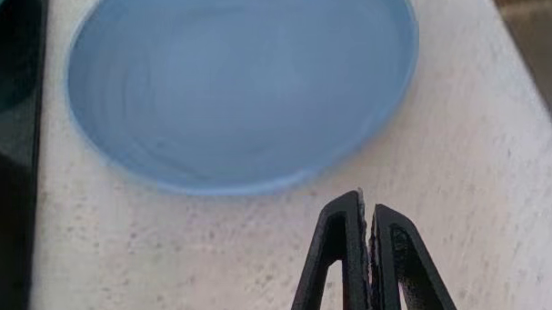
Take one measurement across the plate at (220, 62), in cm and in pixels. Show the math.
Real size ≈ 19.6 cm
Endpoints: (67, 62), (416, 62)
Size in pixels = 416 - 67 = 349 px
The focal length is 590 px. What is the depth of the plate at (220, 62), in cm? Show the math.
Distance from the camera = focal length * real size / size in pixels = 590 * 19.6 / 349 = 33.1 cm
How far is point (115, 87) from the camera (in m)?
0.345
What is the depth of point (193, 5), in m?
0.382
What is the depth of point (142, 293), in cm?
29.1
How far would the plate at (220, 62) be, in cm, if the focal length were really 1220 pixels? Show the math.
Distance from the camera = focal length * real size / size in pixels = 1220 * 19.6 / 349 = 68.5 cm
